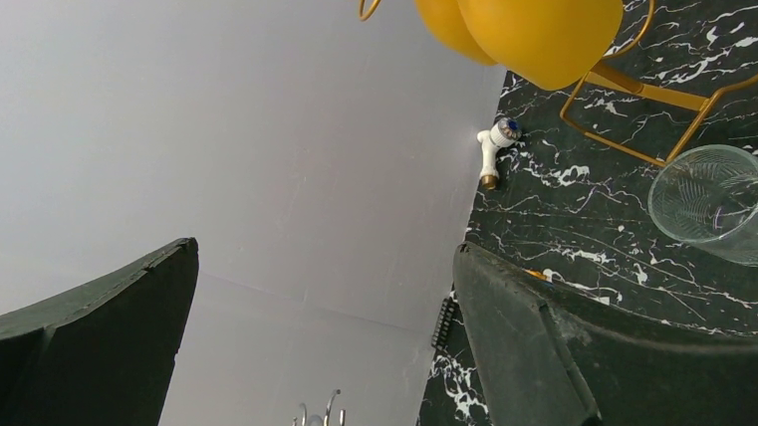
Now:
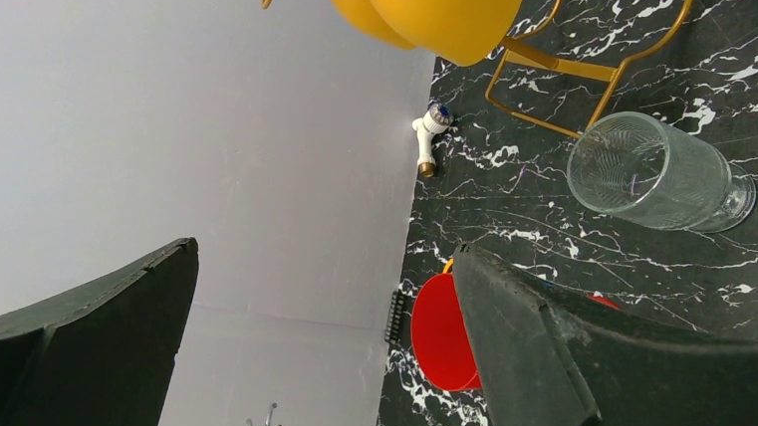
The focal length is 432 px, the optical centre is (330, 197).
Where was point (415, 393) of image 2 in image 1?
[459, 400]
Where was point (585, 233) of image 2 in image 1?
[656, 260]
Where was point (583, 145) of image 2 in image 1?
[667, 174]
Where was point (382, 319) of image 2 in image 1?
[431, 325]
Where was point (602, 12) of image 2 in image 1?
[694, 38]
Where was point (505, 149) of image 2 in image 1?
[575, 169]
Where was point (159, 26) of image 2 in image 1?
[247, 26]
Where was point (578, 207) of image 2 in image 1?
[650, 234]
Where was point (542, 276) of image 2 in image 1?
[605, 298]
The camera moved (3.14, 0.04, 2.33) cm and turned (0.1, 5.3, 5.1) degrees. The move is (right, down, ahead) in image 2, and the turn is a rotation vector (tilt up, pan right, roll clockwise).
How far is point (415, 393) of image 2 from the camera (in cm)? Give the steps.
In image 1: (459, 400)
Lens distortion: small
Corrected for the turn = (459, 400) rotated by (-0.1, -5.3, -5.1) degrees = (434, 386)
Parallax in x = 434 - 415 = 19 px
Pixels from centre = 434 - 330 = 104 px
Depth = (focal length · move right - pixels from centre · move ahead) / parallax = (432 · 3.14 - 104 · 2.33) / 19 = (1356.48 - 242.32) / 19 = 1114.16 / 19 = 58.6 cm
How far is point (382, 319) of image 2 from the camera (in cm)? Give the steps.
In image 1: (431, 325)
Lens distortion: small
Corrected for the turn = (431, 325) rotated by (-0.1, -5.3, -5.1) degrees = (400, 316)
Parallax in x = 400 - 382 = 18 px
Pixels from centre = 400 - 330 = 70 px
Depth = (focal length · move right - pixels from centre · move ahead) / parallax = (432 · 3.14 - 70 · 2.33) / 18 = (1356.48 - 163.1) / 18 = 1193.38 / 18 = 66.3 cm
